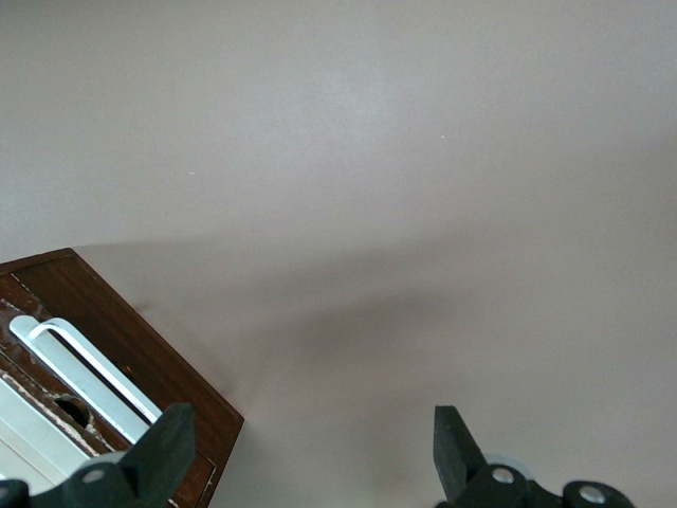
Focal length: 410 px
Lateral shift needed to align the end effector with the smooth white bar handle seen at (24,327) (m)?

Relative to the jaws, the side-to-side position of the smooth white bar handle seen at (24,327) is 0.315 m left.

